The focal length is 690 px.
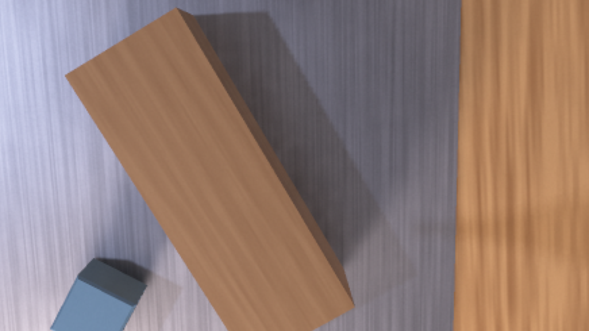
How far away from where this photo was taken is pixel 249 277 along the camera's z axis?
25.8 cm

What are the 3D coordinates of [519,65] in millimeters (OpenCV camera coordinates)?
(95, -42, 295)

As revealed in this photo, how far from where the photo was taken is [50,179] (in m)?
0.30

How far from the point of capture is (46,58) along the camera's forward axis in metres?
0.29

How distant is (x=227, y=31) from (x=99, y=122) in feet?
0.23

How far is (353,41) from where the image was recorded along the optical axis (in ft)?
0.96

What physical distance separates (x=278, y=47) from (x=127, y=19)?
0.06 metres

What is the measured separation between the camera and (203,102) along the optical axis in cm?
24.7

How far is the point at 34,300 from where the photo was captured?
30.6 cm

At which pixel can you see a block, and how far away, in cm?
(97, 307), 28.0 cm

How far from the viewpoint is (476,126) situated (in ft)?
0.98

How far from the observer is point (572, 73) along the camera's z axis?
0.30 meters

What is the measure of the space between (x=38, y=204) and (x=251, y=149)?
110 millimetres

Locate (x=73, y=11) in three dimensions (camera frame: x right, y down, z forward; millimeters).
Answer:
(-91, -63, 287)
